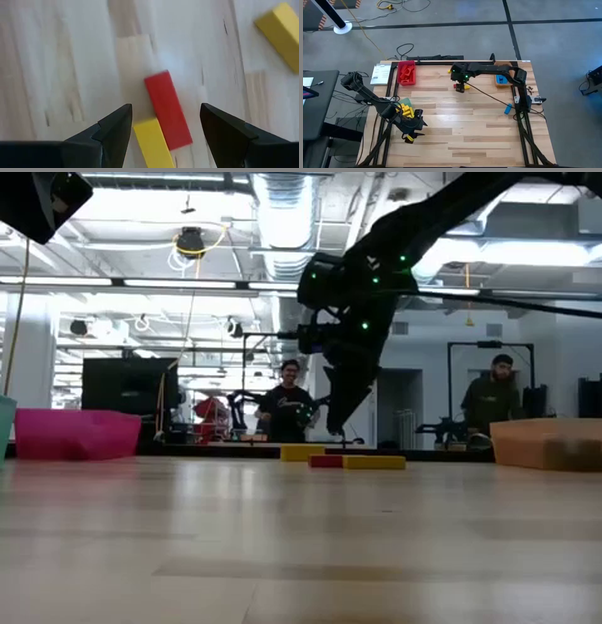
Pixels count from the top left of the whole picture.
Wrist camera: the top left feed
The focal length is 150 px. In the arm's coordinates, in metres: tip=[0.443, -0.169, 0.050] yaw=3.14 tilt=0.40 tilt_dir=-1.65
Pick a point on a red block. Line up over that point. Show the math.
Red block: at (167, 108)
Going straight down, the gripper lands at: (161, 105)
Offset right in the image ≈ 0.005 m
Offset up in the image ≈ -0.003 m
Image right, in the arm's axes = (cos(yaw), sin(yaw)) = (cos(3.14), sin(3.14)) = (-1.000, 0.002)
Image up, in the arm's axes = (-sin(yaw), cos(yaw)) = (-0.002, -1.000)
Move = offset right × image right + offset up × image up = 0.005 × (-1.000, 0.002) + (-0.003) × (-0.002, -1.000) = (-0.005, 0.003) m
New position = tip + move = (0.443, -0.169) + (-0.005, 0.003) = (0.438, -0.166) m
Distance to move = √((-0.005)² + 0.003²) = 0.006 m
Already lined up (within 0.02 m)? 0.006 < 0.02, so yes
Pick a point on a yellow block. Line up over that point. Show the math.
Yellow block: at (153, 143)
Going straight down, the gripper lands at: (161, 105)
Offset right in the image ≈ -0.008 m
Offset up in the image ≈ -0.035 m
Image right, in the arm's axes = (cos(yaw), sin(yaw)) = (cos(3.14), sin(3.14)) = (-1.000, 0.002)
Image up, in the arm's axes = (-sin(yaw), cos(yaw)) = (-0.002, -1.000)
Move = offset right × image right + offset up × image up = -0.008 × (-1.000, 0.002) + (-0.035) × (-0.002, -1.000) = (0.008, 0.035) m
New position = tip + move = (0.443, -0.169) + (0.008, 0.035) = (0.451, -0.134) m
Distance to move = √(0.008² + 0.035²) = 0.036 m
Already lined up (within 0.02 m)? 0.036 ≥ 0.02, so no
